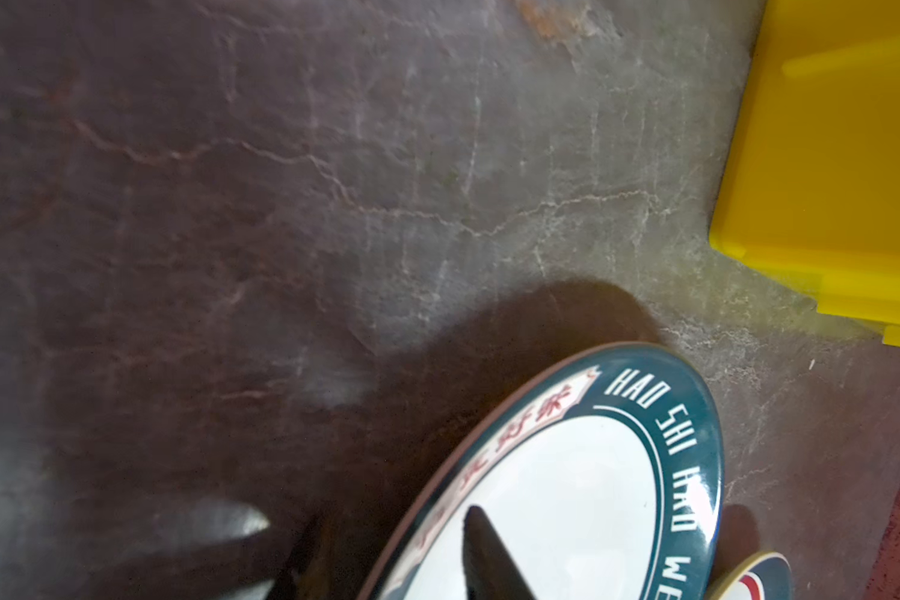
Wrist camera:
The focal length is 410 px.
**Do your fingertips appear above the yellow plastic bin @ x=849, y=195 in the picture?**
No

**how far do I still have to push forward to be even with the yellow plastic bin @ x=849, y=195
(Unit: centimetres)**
6.7 centimetres

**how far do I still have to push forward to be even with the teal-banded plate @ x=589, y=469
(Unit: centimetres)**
3.1 centimetres

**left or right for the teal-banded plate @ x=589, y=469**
Right

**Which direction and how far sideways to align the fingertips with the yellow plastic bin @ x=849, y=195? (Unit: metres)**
Right: 0.144 metres

